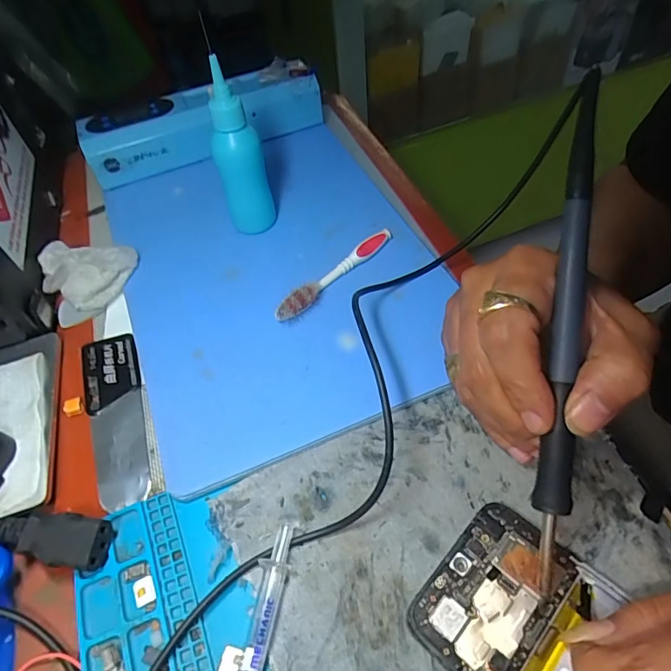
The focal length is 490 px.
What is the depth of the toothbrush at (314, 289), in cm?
33.4
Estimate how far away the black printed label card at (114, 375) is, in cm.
30.9
